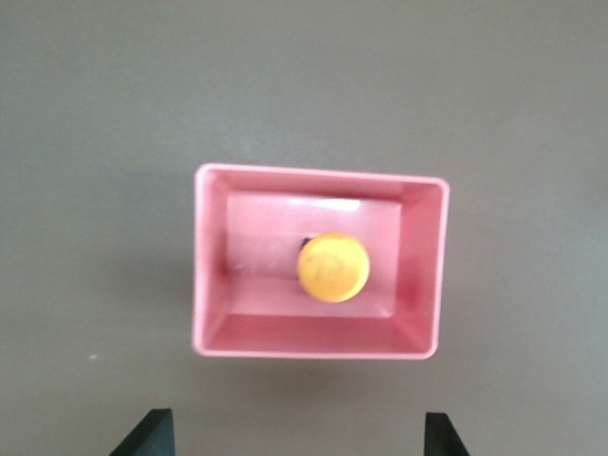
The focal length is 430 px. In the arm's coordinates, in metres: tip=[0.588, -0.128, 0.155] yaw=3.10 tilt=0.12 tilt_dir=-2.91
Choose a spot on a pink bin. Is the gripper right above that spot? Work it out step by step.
Pink bin: at (255, 210)
Where the gripper would land: (294, 354)
Gap right in the picture: about -0.024 m
Gap up in the picture: about 0.089 m
Picture right, in the arm's axes = (cos(yaw), sin(yaw)) = (cos(3.10), sin(3.10)) = (-0.999, 0.042)
Picture up, in the arm's axes = (-sin(yaw), cos(yaw)) = (-0.042, -0.999)
Move = gap right * picture right + gap up * picture up = -0.024 * (-0.999, 0.042) + 0.089 * (-0.042, -0.999) = (0.020, -0.090) m
New position = tip + move = (0.588, -0.128) + (0.020, -0.090) = (0.608, -0.218) m
Distance to move = sqrt(0.020^2 + (-0.090)^2) = 0.092 m
Lined up (within 0.02 m)? 0.092 >= 0.02, so no
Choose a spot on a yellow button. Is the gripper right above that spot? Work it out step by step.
Yellow button: at (334, 262)
Where the gripper would land: (294, 354)
Gap right in the picture: about 0.023 m
Gap up in the picture: about 0.056 m
Picture right, in the arm's axes = (cos(yaw), sin(yaw)) = (cos(3.10), sin(3.10)) = (-0.999, 0.042)
Picture up, in the arm's axes = (-sin(yaw), cos(yaw)) = (-0.042, -0.999)
Move = gap right * picture right + gap up * picture up = 0.023 * (-0.999, 0.042) + 0.056 * (-0.042, -0.999) = (-0.025, -0.055) m
New position = tip + move = (0.588, -0.128) + (-0.025, -0.055) = (0.563, -0.183) m
Distance to move = sqrt((-0.025)^2 + (-0.055)^2) = 0.060 m
Lined up (within 0.02 m)? 0.060 >= 0.02, so no
